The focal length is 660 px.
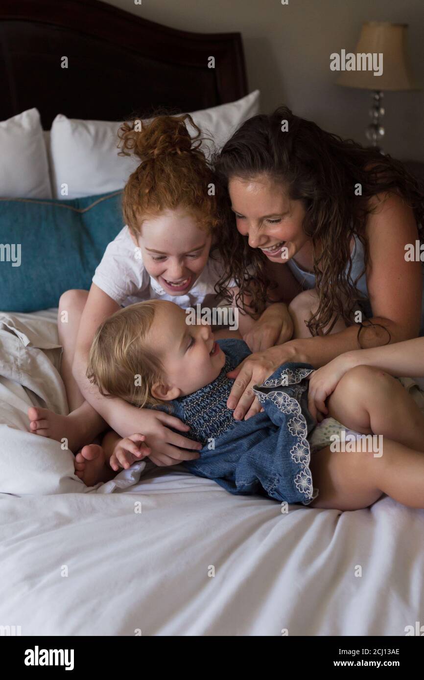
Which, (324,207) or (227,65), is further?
(227,65)

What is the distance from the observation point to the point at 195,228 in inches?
57.5

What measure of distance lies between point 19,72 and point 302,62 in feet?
4.27

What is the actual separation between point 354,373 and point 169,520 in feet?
1.43

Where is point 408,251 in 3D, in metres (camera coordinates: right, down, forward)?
(0.45, -0.21, 1.52)

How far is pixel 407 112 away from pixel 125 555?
2.90 meters

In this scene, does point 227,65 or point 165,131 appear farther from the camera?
point 227,65

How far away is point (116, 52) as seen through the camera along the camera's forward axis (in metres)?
2.50

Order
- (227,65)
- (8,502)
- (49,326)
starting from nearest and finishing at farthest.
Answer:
(8,502) < (49,326) < (227,65)

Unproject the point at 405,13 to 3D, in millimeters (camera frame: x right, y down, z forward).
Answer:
(913, -1539, 3102)

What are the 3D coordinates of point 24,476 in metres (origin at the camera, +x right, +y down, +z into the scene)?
(-0.35, 0.26, 1.23)

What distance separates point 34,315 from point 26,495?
827 millimetres

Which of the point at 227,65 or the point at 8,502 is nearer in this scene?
the point at 8,502

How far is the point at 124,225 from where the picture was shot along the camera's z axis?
2.06 meters

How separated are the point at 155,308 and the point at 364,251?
53 cm

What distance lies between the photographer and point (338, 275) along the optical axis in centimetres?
154

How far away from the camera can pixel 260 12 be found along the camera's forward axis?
288cm

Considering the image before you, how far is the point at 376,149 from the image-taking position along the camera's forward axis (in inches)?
69.0

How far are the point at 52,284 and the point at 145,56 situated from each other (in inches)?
43.7

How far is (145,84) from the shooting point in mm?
2561

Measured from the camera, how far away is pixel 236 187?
1453mm

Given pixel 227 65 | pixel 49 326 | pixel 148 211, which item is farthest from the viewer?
pixel 227 65
